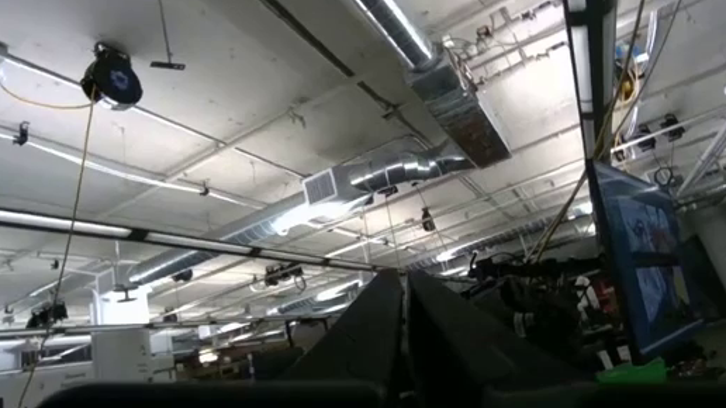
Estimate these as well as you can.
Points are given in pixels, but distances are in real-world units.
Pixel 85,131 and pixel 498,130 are two hundred eighty-one centimetres apart.
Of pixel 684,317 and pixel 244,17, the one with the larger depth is pixel 244,17.
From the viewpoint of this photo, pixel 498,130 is three hundred thirty-eight centimetres away.
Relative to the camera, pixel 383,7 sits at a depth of two hundred fifteen centimetres.
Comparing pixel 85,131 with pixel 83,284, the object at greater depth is pixel 83,284.
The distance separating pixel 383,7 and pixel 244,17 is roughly seventy-seven centimetres.
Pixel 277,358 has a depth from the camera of four hundred sixty-six centimetres.
